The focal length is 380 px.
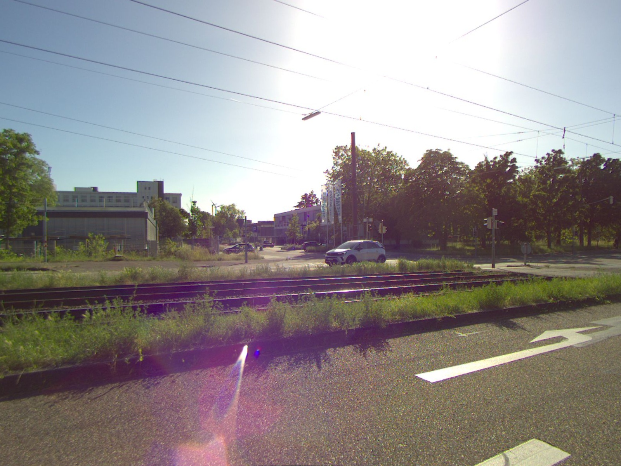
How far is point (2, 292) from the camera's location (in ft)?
28.9

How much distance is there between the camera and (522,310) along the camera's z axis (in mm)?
8116

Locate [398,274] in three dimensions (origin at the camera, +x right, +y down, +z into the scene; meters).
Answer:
(3.59, 1.64, 15.82)

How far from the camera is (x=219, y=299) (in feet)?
28.0

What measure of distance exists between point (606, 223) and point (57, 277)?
78890 millimetres

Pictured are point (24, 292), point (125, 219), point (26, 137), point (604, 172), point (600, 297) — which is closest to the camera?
point (24, 292)

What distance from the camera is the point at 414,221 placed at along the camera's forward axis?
48.3 m

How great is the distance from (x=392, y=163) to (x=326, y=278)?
54.3 meters

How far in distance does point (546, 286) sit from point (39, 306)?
36.3ft

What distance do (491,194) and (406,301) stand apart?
45.1m

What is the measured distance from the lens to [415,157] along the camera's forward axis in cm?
4993

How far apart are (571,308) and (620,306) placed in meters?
1.45

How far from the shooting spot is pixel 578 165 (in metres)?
62.2

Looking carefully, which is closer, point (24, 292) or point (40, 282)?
point (24, 292)

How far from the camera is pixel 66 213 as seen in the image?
40608mm

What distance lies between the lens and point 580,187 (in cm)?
6055

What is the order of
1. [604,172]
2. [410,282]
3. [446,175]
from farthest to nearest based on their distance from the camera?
[604,172] > [446,175] > [410,282]

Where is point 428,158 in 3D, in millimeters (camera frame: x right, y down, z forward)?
(14647, -8895, 48133)

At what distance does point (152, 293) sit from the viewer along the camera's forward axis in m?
9.25

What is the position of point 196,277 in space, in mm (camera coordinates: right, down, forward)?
(-3724, 1397, 12365)

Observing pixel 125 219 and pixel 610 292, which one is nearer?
pixel 610 292

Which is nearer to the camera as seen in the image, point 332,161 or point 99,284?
point 99,284

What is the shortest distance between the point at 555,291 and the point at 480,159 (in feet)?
140
